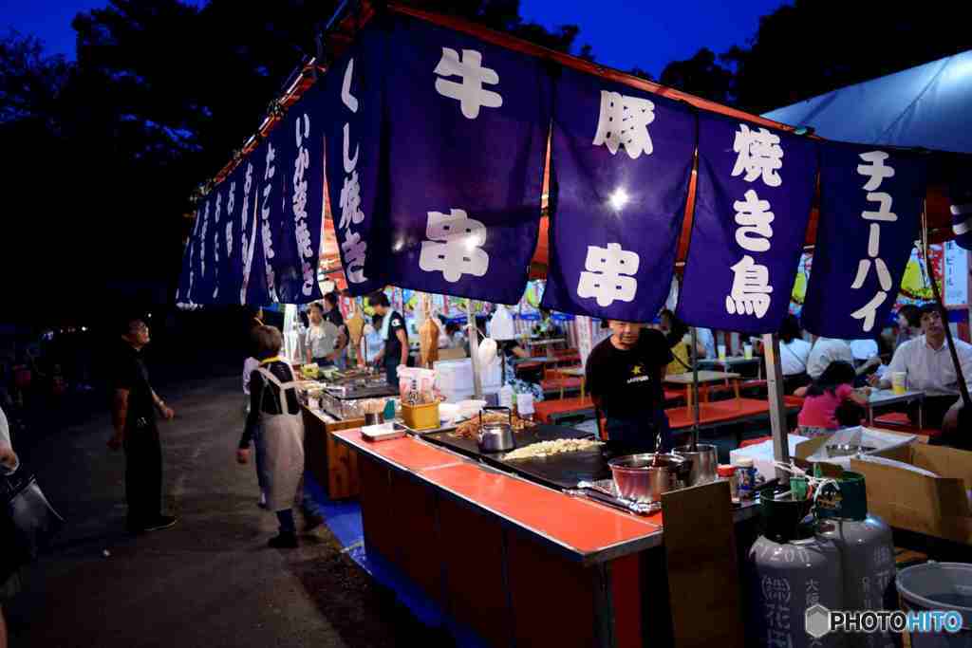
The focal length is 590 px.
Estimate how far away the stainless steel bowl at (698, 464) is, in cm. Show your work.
Opposite edges: (673, 451), (717, 451)
Physical span ≈ 25.6 cm
Span in the image = 717 − 673 = 44 px
Distance = focal length × physical span ÷ span in the image = 590 × 25.6 ÷ 44 = 343.3 cm
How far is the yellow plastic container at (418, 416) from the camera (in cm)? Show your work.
Opposite edges: (402, 416), (439, 416)
Physical span ≈ 38.4 cm
Span in the image = 439 − 402 = 37 px
Distance = focal length × physical span ÷ span in the image = 590 × 38.4 ÷ 37 = 612.3 cm
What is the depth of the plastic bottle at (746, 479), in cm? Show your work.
Opposite edges: (745, 458), (745, 500)
Physical span ≈ 25.6 cm
Span in the image = 500 − 458 = 42 px
Distance = focal length × physical span ÷ span in the image = 590 × 25.6 ÷ 42 = 359.6 cm
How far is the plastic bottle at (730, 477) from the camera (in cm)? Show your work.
Opposite edges: (728, 464), (733, 502)
Physical span ≈ 23.1 cm
Span in the image = √((733 − 728)² + (502 − 464)²) = 38 px
Distance = focal length × physical span ÷ span in the image = 590 × 23.1 ÷ 38 = 358.7 cm
